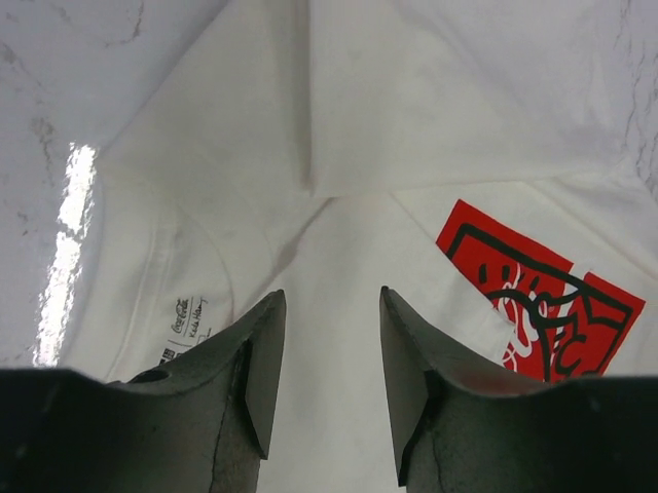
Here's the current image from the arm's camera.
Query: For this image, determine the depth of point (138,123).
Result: The depth is 161 millimeters.
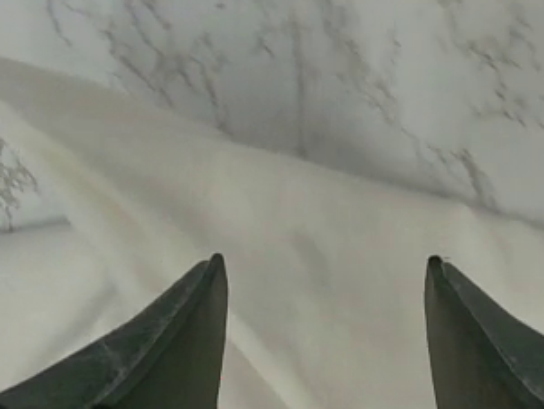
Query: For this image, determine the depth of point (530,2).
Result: The depth is 309 millimeters.
